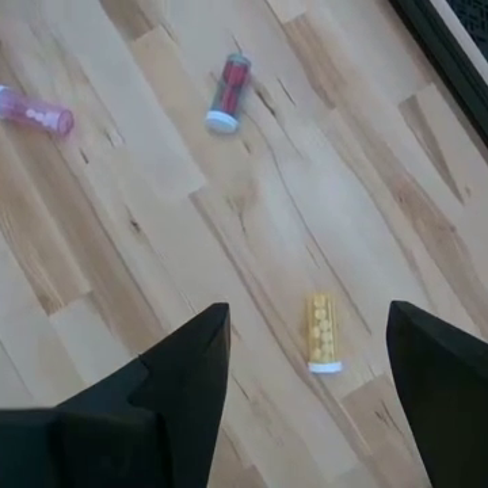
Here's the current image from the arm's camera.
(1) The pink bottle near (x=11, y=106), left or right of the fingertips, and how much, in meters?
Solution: left 0.231 m
